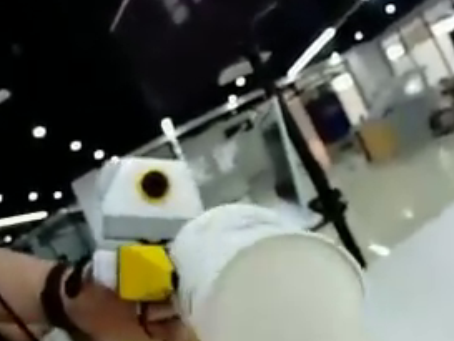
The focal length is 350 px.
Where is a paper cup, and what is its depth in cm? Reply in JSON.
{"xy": [271, 293], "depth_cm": 9.9}
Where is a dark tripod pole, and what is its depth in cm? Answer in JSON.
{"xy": [333, 208], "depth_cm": 83.8}
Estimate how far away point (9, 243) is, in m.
5.48
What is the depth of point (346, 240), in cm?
86.0
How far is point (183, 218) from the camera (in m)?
0.27
